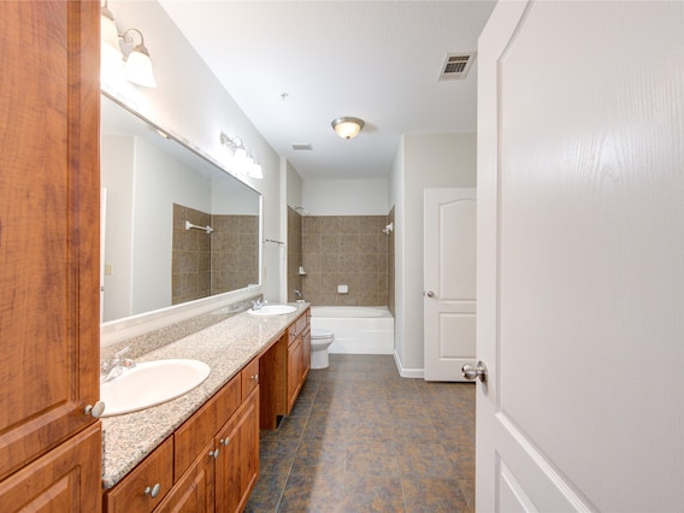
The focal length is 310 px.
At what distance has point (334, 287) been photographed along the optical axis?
16.2ft

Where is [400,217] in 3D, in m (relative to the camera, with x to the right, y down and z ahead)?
(0.65, -0.43, 3.39)

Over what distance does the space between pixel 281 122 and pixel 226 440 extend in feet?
8.21

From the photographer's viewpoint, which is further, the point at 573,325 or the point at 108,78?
the point at 108,78

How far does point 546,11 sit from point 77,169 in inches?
37.8

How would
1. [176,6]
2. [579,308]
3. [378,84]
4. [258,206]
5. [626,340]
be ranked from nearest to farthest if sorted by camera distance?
[626,340]
[579,308]
[176,6]
[378,84]
[258,206]

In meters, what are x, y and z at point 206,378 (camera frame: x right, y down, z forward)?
(-0.51, 0.46, 1.17)

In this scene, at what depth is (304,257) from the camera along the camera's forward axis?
499 centimetres

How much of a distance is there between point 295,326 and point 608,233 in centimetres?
227

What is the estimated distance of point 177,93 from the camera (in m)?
1.71

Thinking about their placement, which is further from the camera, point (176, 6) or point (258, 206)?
point (258, 206)

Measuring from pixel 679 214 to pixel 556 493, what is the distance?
21.5 inches

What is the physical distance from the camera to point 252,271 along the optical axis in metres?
2.82

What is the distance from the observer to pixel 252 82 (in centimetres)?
218

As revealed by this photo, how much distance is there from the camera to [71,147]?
21.6 inches

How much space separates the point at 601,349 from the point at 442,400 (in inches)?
99.5

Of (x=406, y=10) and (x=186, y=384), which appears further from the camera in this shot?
(x=406, y=10)

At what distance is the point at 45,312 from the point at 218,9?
1.69 metres

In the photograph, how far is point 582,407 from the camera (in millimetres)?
526

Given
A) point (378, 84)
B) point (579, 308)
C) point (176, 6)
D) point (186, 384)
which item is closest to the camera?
point (579, 308)

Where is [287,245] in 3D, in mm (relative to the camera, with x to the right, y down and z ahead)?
(-687, -143, 3905)

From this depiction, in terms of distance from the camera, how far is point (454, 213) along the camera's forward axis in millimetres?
3035

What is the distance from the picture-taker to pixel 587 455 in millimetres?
516
